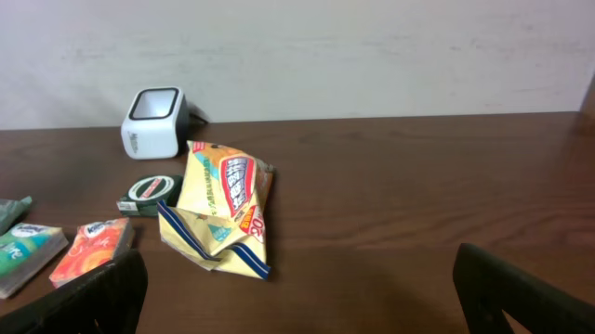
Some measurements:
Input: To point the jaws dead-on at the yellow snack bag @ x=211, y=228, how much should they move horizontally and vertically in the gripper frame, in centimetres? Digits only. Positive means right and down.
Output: (-7.9, 10.1)
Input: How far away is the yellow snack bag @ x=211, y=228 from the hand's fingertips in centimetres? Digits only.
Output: 20.6
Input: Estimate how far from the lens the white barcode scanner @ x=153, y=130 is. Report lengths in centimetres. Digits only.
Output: 47.1
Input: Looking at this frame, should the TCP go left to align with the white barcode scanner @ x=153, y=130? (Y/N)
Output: Y
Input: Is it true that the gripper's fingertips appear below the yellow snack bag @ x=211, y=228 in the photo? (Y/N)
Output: Y
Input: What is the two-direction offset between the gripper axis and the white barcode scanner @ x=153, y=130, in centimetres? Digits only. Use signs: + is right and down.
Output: (-22.4, 7.4)
